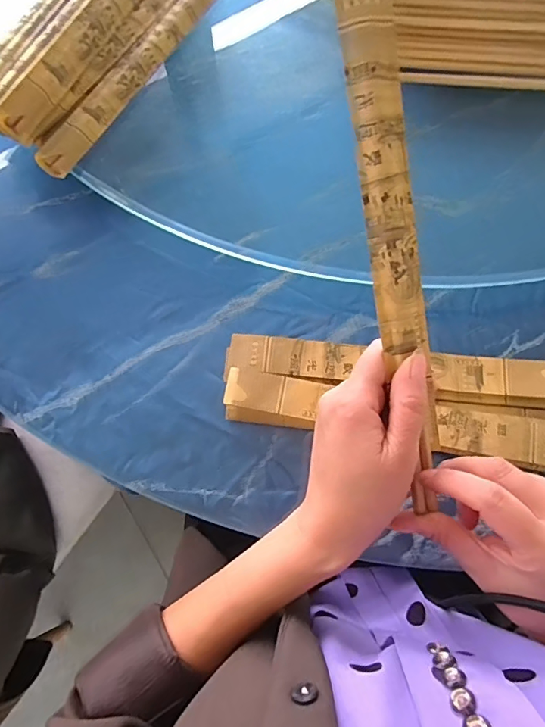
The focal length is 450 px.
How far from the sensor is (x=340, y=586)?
0.371 meters

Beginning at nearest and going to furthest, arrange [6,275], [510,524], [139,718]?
1. [510,524]
2. [139,718]
3. [6,275]

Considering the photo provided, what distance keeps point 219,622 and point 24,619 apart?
40.6cm

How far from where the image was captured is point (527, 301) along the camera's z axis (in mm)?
395

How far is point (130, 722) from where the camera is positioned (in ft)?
0.877

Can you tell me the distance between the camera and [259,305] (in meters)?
0.397

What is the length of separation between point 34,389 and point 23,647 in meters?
0.386

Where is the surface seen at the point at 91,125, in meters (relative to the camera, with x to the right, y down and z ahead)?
(-0.158, -0.207, 0.399)

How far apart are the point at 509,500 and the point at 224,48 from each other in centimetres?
45.1

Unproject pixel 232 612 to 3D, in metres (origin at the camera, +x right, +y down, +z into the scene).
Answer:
(-0.025, 0.155, 0.277)

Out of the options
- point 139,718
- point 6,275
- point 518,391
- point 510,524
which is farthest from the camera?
point 6,275

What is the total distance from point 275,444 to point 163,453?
0.090 metres

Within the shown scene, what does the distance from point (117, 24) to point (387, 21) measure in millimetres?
297

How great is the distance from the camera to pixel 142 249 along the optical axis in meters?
0.411

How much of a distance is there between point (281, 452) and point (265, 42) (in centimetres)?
37.6

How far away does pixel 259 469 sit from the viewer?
0.355 meters

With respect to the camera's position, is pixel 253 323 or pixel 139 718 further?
pixel 253 323

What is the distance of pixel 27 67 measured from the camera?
379mm

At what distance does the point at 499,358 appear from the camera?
0.369 m

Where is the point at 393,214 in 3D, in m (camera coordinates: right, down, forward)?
(0.066, -0.080, 0.250)

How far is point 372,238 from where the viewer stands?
25.4cm

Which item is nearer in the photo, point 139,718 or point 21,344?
point 139,718
